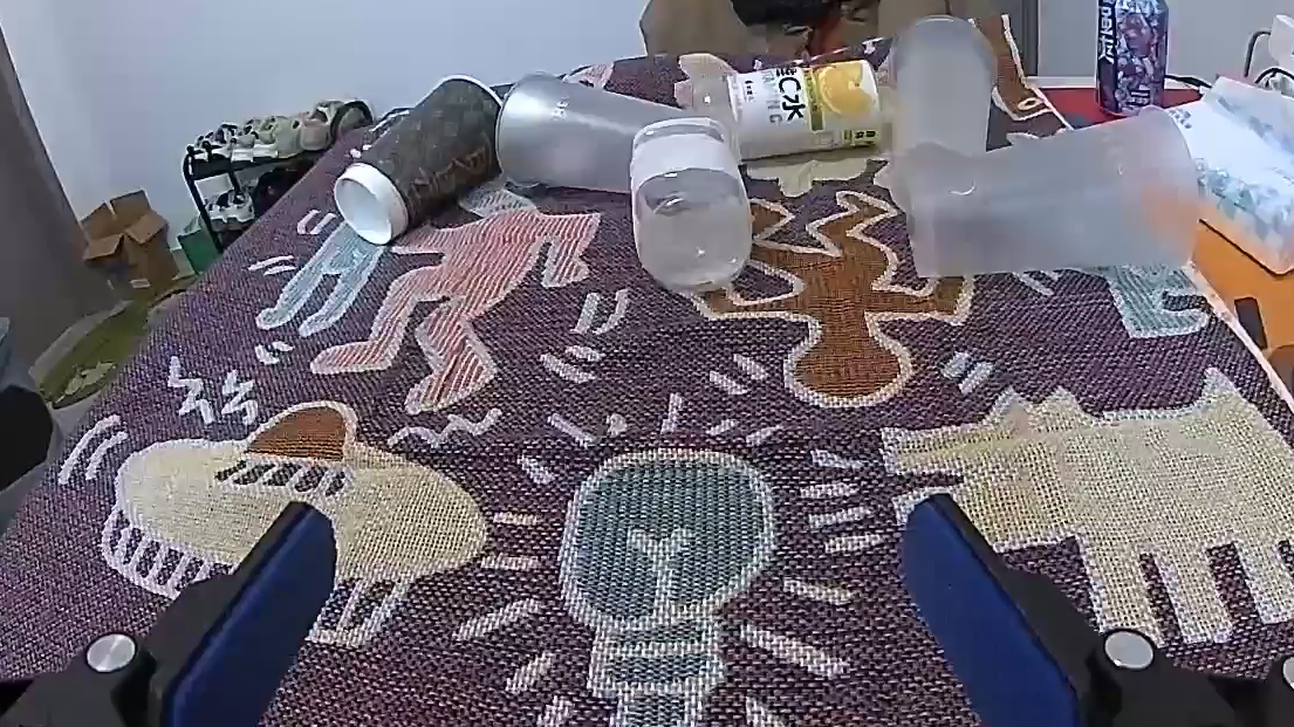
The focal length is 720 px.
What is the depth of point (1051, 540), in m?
0.210
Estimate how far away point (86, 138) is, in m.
2.214
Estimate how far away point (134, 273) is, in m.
2.328
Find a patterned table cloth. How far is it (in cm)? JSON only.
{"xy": [618, 721], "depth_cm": 19.7}
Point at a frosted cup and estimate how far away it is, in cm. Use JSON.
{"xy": [560, 135], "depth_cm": 49.0}
